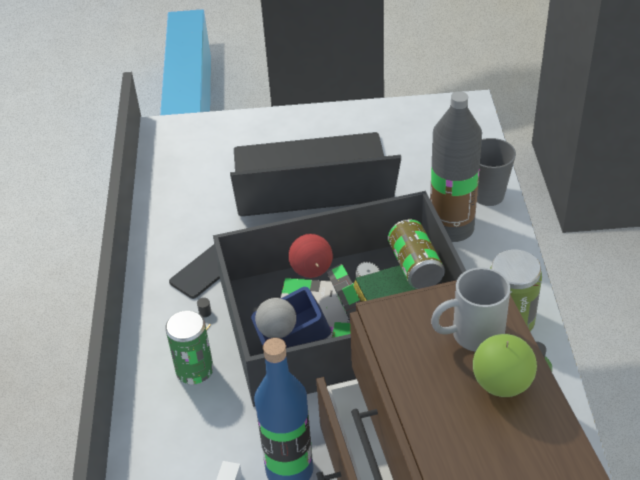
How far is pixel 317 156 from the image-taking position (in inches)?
83.60

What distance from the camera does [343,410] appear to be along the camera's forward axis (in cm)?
161.5

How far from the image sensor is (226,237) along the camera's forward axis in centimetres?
181.3

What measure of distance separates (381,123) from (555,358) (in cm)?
71.7

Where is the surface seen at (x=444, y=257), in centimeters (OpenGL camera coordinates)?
(22.2, -3.1, -180.9)

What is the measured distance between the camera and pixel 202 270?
190.6cm

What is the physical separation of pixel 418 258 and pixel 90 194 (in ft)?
6.047

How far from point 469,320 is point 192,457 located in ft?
1.762

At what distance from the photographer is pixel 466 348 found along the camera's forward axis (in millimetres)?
1404

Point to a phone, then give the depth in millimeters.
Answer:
(197,274), 1900 millimeters

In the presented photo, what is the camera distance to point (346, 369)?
1.680 m

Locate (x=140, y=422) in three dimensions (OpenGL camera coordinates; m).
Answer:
(-0.297, -0.301, -1.674)

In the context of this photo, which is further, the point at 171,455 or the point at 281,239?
the point at 281,239

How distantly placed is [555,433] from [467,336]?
176 millimetres

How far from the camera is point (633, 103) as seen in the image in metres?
2.750

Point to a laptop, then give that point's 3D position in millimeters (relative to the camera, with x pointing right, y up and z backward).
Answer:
[312,178], at (-14, 114, -1884)

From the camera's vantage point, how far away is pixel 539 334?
5.800 feet

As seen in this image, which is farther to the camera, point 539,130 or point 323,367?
point 539,130

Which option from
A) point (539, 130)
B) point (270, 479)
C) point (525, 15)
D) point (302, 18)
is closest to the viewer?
point (270, 479)
